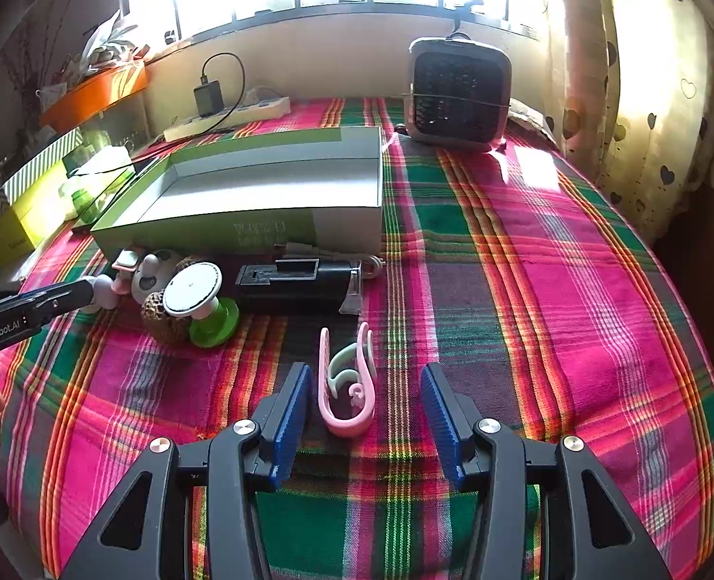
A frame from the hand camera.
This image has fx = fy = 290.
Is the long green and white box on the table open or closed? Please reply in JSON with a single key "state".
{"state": "open"}
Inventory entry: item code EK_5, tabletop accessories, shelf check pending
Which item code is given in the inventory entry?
EK_5
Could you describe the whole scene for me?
A table covered with a colourful plaid cloth stands by a bright window, with a patterned curtain on the right. On it are a long box, a boxy grille-fronted appliance and a cluster of small objects. The dark jaws of a gripper reach in from the bottom edge.
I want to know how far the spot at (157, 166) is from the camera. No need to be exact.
25 centimeters
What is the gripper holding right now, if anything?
Nothing, its jaws are empty
